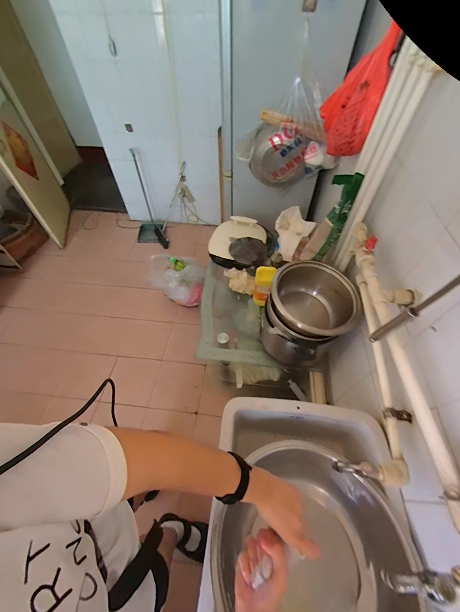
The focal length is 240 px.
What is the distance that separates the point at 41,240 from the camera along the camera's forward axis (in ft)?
6.421

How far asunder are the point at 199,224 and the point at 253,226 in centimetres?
105.1

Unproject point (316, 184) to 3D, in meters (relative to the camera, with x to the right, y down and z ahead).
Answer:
(0.474, -0.669, 1.334)

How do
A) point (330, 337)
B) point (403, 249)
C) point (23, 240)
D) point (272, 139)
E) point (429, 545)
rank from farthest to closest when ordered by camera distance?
point (23, 240) → point (272, 139) → point (330, 337) → point (403, 249) → point (429, 545)

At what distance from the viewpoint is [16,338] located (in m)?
1.599

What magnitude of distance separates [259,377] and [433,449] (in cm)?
89.3

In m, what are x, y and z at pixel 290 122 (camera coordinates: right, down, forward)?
(0.266, -0.808, 1.072)

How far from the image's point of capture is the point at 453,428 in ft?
1.411

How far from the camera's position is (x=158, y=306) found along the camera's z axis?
1.687m

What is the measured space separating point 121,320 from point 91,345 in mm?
244

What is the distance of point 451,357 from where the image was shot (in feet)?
1.471

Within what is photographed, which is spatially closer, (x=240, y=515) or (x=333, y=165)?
(x=240, y=515)

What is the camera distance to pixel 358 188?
766 mm

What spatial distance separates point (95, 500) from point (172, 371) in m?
1.309

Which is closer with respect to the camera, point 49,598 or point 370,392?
point 49,598

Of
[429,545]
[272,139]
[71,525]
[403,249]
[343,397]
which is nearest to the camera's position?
[71,525]

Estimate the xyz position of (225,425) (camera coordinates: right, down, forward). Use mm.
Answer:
(-12, 313, 637)

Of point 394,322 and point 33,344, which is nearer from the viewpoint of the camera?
point 394,322

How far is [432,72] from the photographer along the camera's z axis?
510mm

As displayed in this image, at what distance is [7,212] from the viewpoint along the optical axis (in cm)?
173.9

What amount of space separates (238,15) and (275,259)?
2.996 ft

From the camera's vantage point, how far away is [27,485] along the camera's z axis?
0.177 metres

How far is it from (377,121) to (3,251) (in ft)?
7.787
